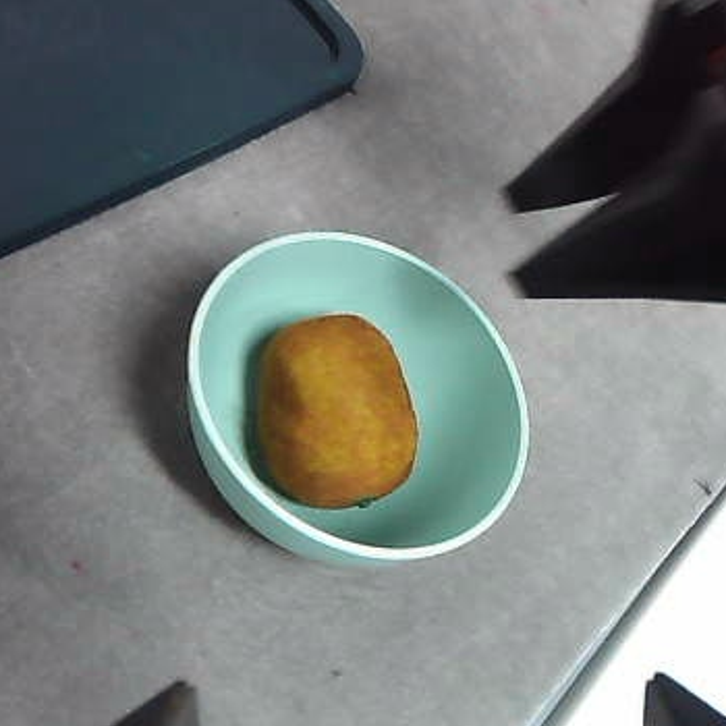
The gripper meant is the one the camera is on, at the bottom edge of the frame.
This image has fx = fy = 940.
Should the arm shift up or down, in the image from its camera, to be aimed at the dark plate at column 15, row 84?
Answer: up
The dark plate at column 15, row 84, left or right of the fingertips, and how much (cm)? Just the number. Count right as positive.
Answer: -15.5
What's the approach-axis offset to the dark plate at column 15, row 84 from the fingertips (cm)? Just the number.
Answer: 28.1
